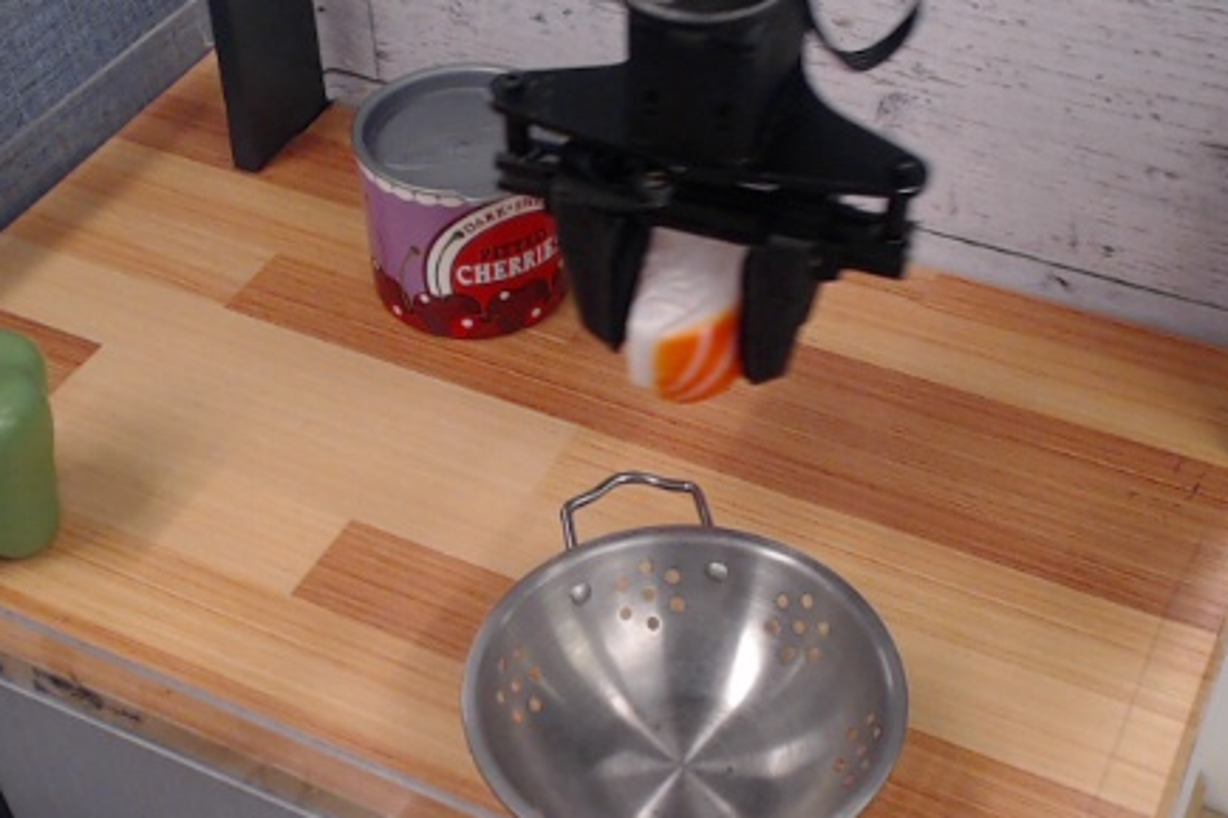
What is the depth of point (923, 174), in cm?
37.3
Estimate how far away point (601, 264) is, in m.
0.41
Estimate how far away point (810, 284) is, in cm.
39.0
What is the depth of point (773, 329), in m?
0.41
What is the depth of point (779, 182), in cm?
37.6
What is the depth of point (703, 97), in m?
0.36
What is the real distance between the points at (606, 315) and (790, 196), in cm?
6.0
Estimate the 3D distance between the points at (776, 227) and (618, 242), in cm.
4.1
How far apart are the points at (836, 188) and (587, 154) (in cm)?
6.0
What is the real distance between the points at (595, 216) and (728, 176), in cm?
3.6
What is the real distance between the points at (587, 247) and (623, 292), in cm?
2.5
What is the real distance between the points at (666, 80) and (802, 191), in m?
0.04
